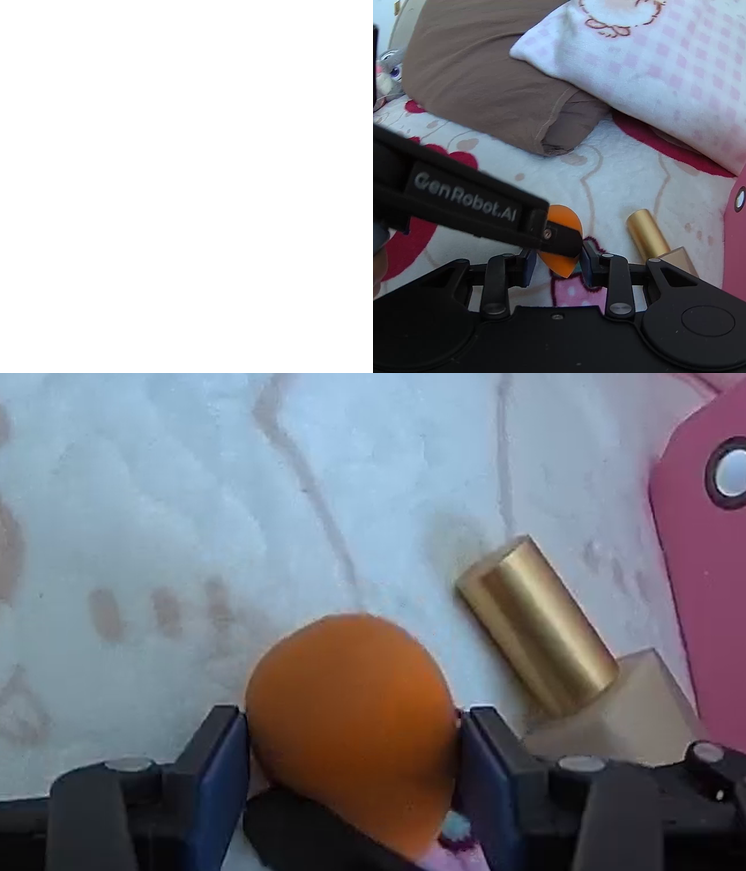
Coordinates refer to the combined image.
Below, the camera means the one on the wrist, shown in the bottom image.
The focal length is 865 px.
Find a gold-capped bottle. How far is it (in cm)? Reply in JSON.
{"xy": [532, 635], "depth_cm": 21.5}
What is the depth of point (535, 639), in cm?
21.5
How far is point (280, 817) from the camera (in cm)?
13.9
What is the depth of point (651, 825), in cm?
8.4
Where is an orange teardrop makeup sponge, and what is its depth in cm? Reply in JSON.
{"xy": [354, 715], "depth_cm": 13.9}
